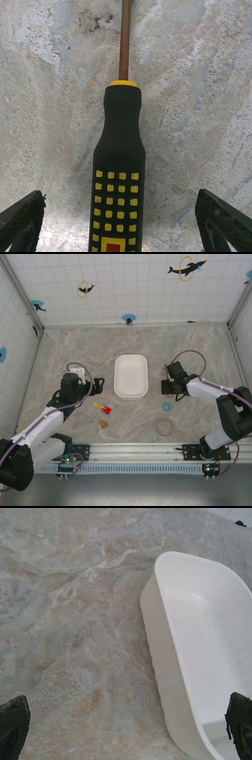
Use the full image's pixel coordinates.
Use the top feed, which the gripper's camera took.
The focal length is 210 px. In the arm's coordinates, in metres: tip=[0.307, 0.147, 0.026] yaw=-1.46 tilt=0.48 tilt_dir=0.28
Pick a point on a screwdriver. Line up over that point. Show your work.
Screwdriver: at (119, 173)
Spot straight below the gripper: (120, 201)
Gap right in the image ~ 0.000 m
Gap up in the image ~ 0.014 m
Image right, in the arm's axes = (cos(yaw), sin(yaw)) = (cos(-1.46), sin(-1.46)) = (0.111, -0.994)
Image up, in the arm's axes = (-sin(yaw), cos(yaw)) = (0.994, 0.111)
Move = gap right * image right + gap up * image up = 0.000 * (0.111, -0.994) + 0.014 * (0.994, 0.111) = (0.014, 0.002) m
Goal = tip + move = (0.307, 0.147) + (0.014, 0.002) = (0.321, 0.149) m
Length of the move = sqrt(0.014**2 + 0.002**2) = 0.014 m
Lined up to begin with (within 0.02 m)? 0.014 < 0.02, so yes
